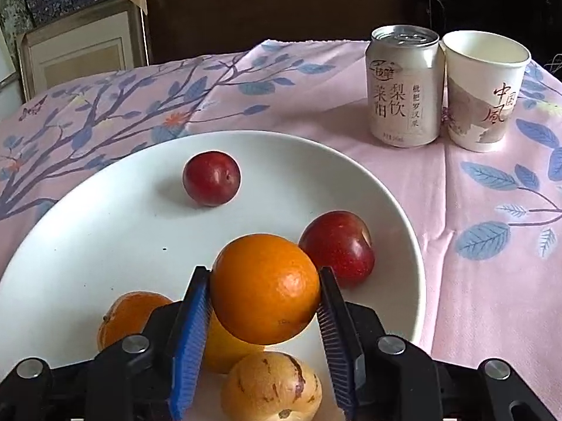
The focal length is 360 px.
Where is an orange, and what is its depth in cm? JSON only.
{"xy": [265, 287], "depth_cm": 10.1}
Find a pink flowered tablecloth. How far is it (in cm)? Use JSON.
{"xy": [525, 255], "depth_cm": 17.6}
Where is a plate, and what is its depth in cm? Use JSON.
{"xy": [75, 244], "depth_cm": 24.1}
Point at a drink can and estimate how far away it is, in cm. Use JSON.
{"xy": [405, 85], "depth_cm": 24.7}
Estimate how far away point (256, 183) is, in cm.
26.1
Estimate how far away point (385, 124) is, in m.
0.279
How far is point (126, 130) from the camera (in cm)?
40.2
